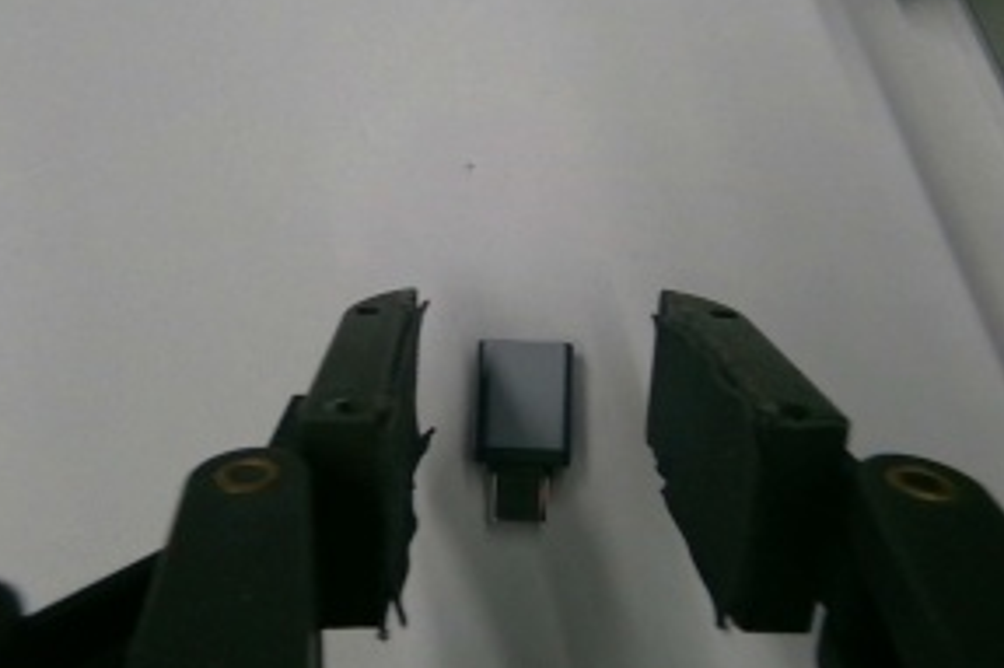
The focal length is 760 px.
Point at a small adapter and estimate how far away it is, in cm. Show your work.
Location: (519, 442)
Edges: (519, 520), (526, 345)
Apparent size = √((526 − 519)² + (520 − 345)²) = 175 px
True size ≈ 2.5 cm
Distance from the camera = focal length × true size ÷ apparent size = 760 × 2.5 ÷ 175 = 10.9 cm
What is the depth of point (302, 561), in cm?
5.4
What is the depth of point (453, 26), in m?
0.137
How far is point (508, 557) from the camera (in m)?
0.113
